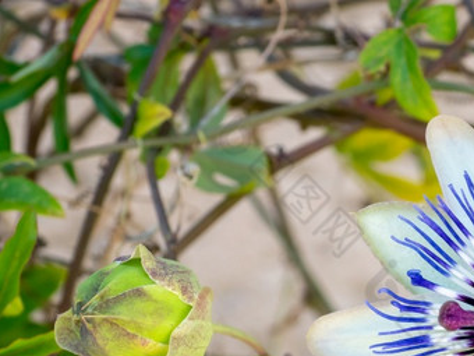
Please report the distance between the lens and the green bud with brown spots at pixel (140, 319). About 28.5 centimetres.
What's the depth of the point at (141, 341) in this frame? 28.6 centimetres, roughly.
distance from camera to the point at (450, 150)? 29.2 centimetres, roughly.
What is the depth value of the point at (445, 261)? The depth is 29.3 centimetres.
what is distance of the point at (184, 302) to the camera I'd estimate 29.0 centimetres.
